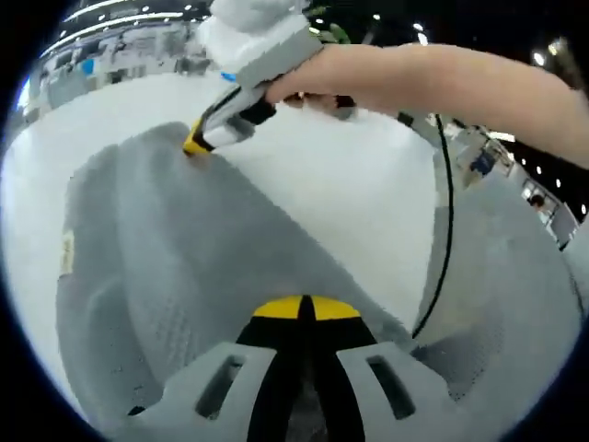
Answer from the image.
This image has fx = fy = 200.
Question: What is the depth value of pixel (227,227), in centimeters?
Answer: About 14.0 centimeters from the camera.

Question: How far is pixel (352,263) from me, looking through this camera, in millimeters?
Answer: 167 millimeters.

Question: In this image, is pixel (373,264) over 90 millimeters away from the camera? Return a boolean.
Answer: true

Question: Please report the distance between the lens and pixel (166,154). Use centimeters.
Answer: The camera is 15.6 centimeters from pixel (166,154).

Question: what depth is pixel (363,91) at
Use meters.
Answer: Depth: 0.100 meters.

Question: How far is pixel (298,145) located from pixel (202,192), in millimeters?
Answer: Estimated: 196 millimeters.

